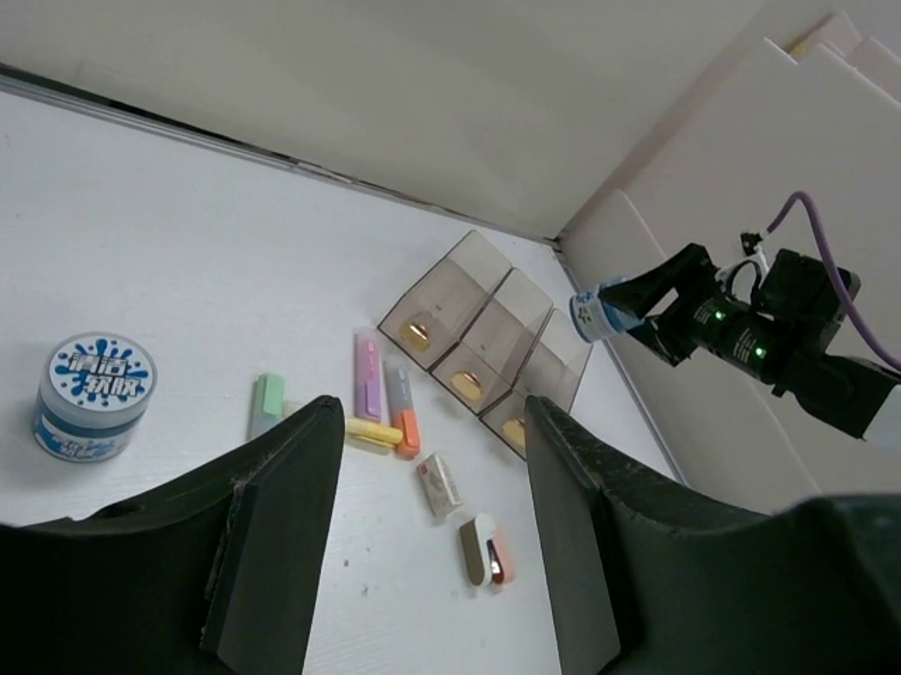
Query: How far is it, along the gripper's heading, from the fingertips to the blue-and-white round container @ (x=99, y=380) in cm? Digits only.
Result: 12.2
Query: How far does the arm still need to advance before the fingertips are even with the white eraser @ (x=439, y=485) in cm? Digits only.
Result: 14.5
Query: Work out how far left or right the blue-and-white round container @ (x=99, y=380) is from the claw. Measure in cm.
Result: left by 22.2
